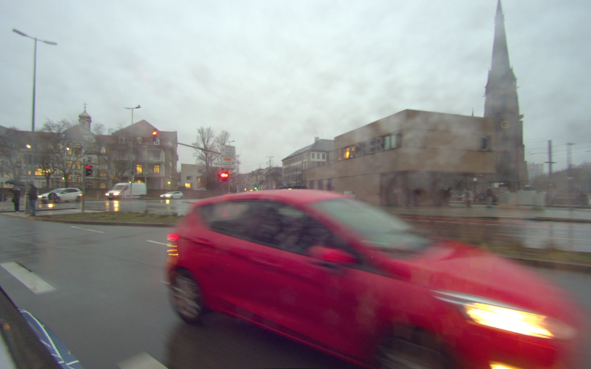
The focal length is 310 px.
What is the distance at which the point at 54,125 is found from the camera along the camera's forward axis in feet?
243

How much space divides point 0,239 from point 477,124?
3037 centimetres

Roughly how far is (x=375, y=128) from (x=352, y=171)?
5382 millimetres

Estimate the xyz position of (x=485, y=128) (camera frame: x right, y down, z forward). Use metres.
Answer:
(16.58, -4.55, 26.15)

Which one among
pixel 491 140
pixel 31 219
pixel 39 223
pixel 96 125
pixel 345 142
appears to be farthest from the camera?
pixel 96 125

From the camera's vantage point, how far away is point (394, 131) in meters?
25.1

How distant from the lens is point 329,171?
37.1 m

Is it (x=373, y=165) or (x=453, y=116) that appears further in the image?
(x=373, y=165)

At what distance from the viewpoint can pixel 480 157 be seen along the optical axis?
84.7ft

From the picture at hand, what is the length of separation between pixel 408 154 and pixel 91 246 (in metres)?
21.5

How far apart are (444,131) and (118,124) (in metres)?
78.1

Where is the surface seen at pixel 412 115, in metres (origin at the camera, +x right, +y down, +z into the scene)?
(9.47, -5.17, 23.86)

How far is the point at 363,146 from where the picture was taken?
30.0 meters

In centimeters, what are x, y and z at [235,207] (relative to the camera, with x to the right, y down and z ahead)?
(-60, 25, 329)

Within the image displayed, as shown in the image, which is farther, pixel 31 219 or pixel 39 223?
pixel 31 219

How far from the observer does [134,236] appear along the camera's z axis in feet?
31.2

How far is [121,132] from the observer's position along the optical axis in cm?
7829

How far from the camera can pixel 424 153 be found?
79.3 feet

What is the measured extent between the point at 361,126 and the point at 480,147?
10.2 m

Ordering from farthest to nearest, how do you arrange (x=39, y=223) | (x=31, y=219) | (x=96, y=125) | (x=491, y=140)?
(x=96, y=125), (x=491, y=140), (x=31, y=219), (x=39, y=223)

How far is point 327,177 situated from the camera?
123 ft

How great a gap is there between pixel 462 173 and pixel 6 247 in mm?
28379

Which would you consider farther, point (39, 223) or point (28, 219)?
point (28, 219)
